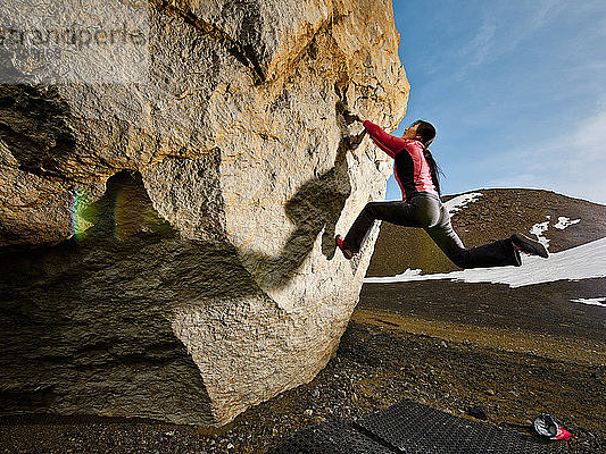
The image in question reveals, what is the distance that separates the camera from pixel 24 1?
6.58ft

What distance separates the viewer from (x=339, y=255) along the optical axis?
13.7 feet

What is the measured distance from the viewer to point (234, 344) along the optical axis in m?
3.29

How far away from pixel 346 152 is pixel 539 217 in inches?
1392

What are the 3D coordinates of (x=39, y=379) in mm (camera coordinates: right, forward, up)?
(-2393, 3239, -1391)

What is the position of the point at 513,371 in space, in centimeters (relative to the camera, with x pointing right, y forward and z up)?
(325, 516, -224)

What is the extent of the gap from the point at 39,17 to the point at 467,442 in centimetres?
461

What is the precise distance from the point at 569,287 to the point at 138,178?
63.3ft

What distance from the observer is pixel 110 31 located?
7.30 ft

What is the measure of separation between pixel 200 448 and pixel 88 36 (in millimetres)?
3293

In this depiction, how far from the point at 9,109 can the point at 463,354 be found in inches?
253

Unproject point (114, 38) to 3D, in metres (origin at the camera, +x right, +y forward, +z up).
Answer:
(-1.19, 2.23, 1.20)

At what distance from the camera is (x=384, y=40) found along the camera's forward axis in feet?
14.1

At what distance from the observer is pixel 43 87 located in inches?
82.0

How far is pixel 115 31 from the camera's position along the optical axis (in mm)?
2234

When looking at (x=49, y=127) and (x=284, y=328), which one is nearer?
(x=49, y=127)

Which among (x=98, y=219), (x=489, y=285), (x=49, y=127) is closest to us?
(x=49, y=127)

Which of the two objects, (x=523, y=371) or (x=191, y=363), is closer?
(x=191, y=363)

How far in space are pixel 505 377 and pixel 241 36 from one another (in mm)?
5502

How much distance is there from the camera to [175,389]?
10.9ft

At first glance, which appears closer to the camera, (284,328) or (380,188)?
(284,328)

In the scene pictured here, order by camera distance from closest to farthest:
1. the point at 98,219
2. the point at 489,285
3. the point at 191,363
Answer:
the point at 98,219
the point at 191,363
the point at 489,285

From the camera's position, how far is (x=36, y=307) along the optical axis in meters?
2.89
